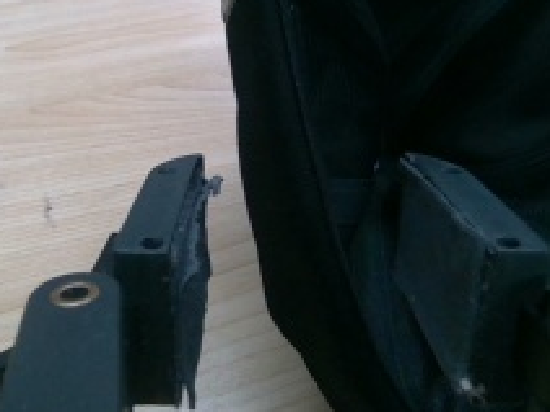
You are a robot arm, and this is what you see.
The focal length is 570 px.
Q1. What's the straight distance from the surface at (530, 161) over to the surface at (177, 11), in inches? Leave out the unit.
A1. 8.2

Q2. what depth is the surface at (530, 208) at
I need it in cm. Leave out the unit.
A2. 21.0

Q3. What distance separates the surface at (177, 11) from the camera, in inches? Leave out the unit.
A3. 12.5

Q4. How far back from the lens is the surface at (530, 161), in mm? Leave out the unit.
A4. 206

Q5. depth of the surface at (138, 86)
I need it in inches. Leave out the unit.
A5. 10.7

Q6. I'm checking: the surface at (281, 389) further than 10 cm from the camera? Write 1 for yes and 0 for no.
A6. 1

